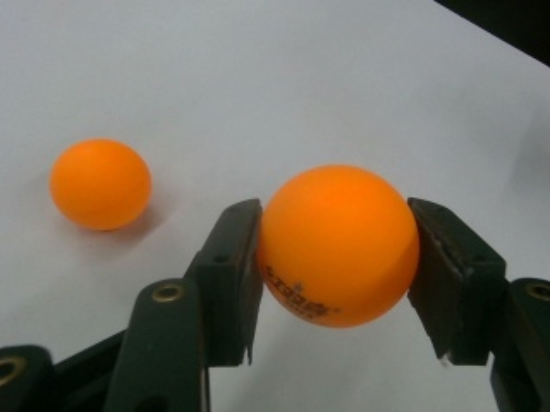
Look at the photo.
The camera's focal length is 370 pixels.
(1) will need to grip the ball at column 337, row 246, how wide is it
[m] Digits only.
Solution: 0.032
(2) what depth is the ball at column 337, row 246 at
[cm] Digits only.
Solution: 6.7
